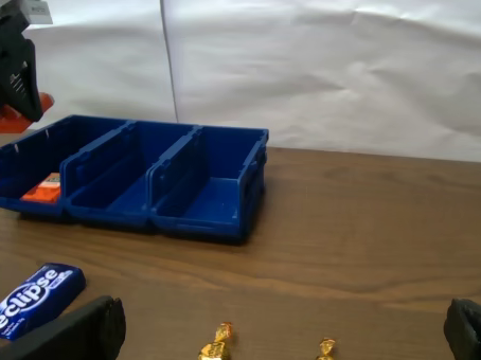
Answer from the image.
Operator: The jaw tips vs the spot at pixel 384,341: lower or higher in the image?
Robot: higher
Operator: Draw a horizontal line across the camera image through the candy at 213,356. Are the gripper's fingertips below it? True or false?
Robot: false
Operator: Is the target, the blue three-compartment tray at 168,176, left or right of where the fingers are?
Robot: left
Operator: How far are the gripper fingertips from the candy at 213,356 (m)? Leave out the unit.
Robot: 0.191
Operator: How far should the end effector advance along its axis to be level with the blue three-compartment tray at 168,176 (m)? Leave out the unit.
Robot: 0.277
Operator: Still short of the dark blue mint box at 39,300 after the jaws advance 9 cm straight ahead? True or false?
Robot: true
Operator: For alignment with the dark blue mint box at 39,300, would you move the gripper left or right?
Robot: left
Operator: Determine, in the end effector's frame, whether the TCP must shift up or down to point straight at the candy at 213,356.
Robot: down
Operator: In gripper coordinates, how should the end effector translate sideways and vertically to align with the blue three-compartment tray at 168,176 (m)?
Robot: 0.140 to the left; 0.093 down
